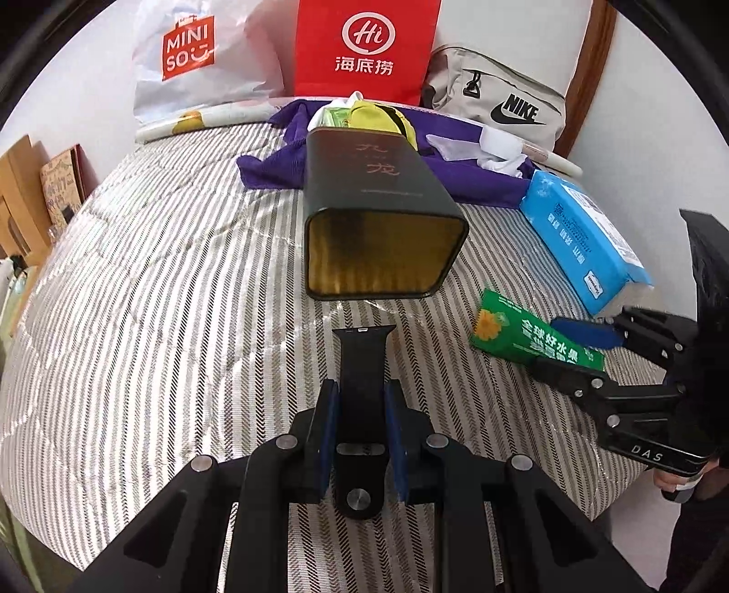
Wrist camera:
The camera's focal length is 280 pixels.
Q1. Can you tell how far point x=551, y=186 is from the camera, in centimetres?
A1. approximately 20.9 cm

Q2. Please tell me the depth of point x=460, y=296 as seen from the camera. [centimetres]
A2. approximately 17.8 cm

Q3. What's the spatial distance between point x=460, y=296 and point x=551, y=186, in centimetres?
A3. approximately 17.3 cm

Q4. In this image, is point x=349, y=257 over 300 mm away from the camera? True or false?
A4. false

